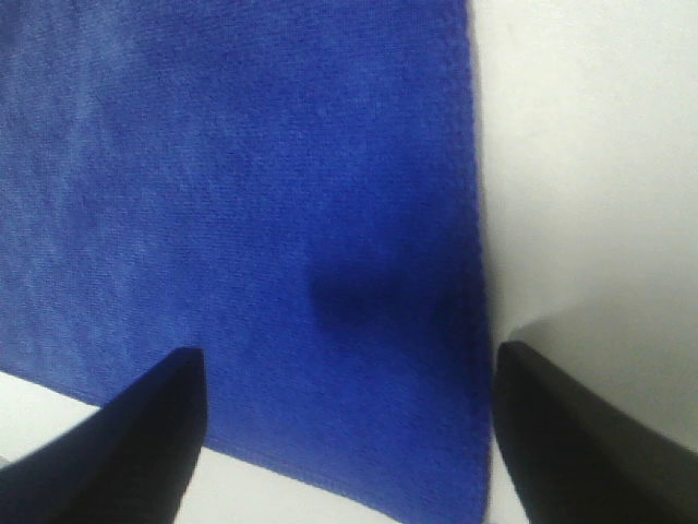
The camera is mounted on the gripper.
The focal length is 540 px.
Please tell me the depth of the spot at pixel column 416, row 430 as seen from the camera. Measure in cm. 13.4cm
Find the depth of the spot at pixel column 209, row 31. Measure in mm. 125mm
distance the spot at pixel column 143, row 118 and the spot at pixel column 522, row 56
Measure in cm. 9.7cm
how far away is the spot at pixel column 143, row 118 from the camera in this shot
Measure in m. 0.144m
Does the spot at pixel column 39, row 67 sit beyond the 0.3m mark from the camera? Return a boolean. false
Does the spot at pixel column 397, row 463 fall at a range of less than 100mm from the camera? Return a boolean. false
